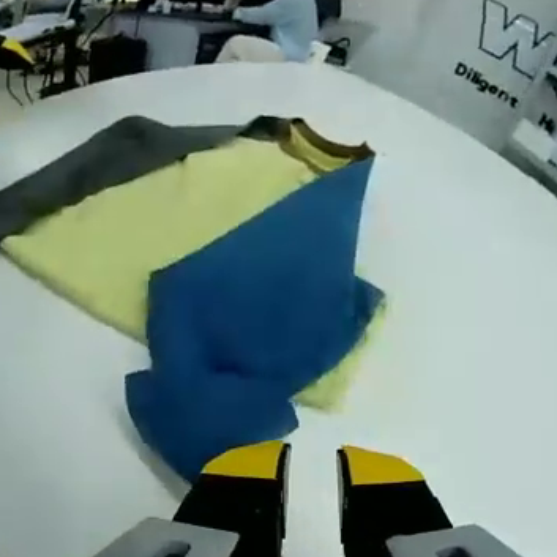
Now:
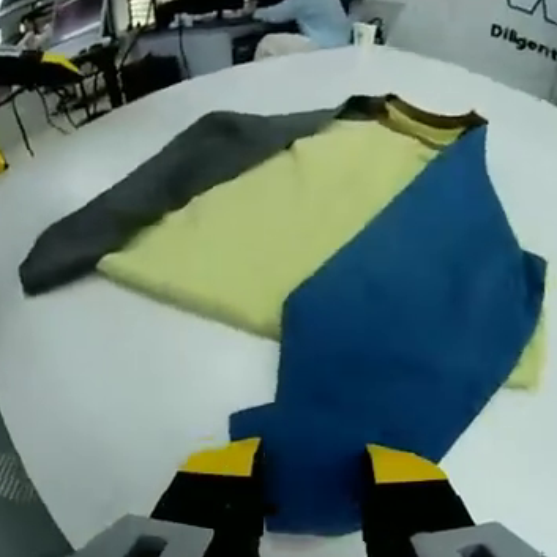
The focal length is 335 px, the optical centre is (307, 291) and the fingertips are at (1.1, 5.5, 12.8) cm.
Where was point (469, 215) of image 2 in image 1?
[319, 239]
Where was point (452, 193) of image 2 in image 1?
[310, 216]
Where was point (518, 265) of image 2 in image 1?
[349, 290]
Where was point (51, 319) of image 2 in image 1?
out of view
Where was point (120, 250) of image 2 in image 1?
[21, 233]
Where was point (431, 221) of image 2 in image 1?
[278, 241]
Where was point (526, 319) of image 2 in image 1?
[343, 340]
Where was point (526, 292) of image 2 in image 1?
[351, 315]
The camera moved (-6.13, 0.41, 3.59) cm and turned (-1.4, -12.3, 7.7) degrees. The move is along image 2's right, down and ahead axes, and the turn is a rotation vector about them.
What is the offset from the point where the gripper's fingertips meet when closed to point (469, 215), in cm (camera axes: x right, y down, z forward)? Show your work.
In image 1: (319, 239)
Lens distortion: too large to triangulate
Depth: about 23.0 cm
Right of the camera: about 12.4 cm
Down from the camera: about -5.8 cm
From the fingertips = (right, down, depth) - fingertips = (12.4, -5.8, 23.0) - (1.1, 5.5, 12.8) = (11.3, -11.3, 10.2) cm
Between the fingers? no
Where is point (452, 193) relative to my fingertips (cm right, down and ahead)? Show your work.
In image 1: (310, 216)
Lens distortion: too large to triangulate
Depth: about 24.6 cm
Right of the camera: about 11.8 cm
Down from the camera: about -8.0 cm
From the fingertips = (right, down, depth) - fingertips = (11.8, -8.0, 24.6) - (1.1, 5.5, 12.8) = (10.7, -13.5, 11.8) cm
Between the fingers? no
